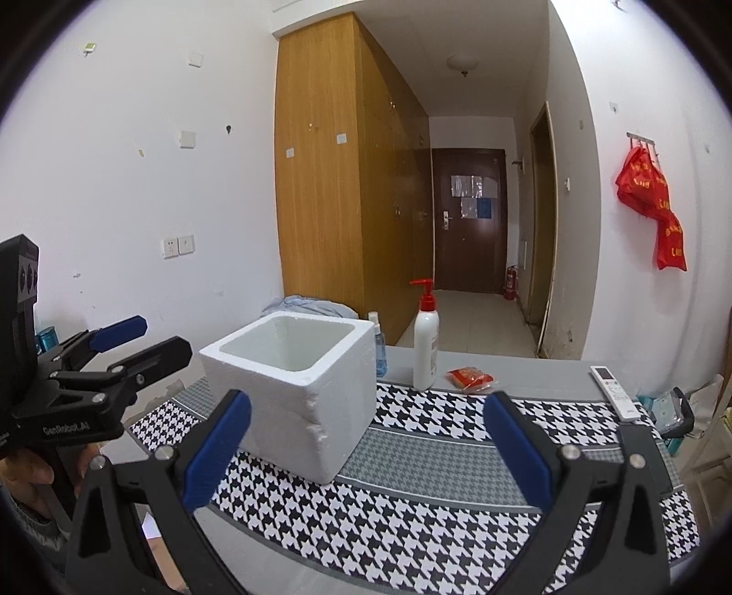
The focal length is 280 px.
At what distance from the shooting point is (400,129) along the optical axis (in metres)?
2.046

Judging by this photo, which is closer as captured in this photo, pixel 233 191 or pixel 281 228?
pixel 233 191

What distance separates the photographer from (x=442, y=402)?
17.71 inches

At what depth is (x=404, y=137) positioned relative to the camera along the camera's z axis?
2.162 meters

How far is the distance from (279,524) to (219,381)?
0.186 meters

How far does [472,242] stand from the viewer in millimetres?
3547

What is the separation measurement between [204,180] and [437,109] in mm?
3173

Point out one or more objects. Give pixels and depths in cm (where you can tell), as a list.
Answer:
- box (298, 389): 24.6 cm
- white remote (616, 392)
- red packet (470, 378): 47.2 cm
- small blue spray bottle (379, 348)
- light blue cloth (307, 305)

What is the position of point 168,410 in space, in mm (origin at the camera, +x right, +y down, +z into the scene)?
(-383, 190, 417)

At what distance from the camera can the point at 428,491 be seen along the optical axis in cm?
28.0

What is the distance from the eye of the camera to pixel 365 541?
0.718 ft

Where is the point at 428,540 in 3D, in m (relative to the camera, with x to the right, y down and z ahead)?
(0.065, 0.238, 0.213)

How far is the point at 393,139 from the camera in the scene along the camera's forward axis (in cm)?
188.3

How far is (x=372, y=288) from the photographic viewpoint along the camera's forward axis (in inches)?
67.70

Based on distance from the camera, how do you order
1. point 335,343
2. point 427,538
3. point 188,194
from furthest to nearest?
point 188,194 → point 335,343 → point 427,538

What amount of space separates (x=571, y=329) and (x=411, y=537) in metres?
1.601

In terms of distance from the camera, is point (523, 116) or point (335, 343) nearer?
point (335, 343)

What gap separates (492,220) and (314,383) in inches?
148.48
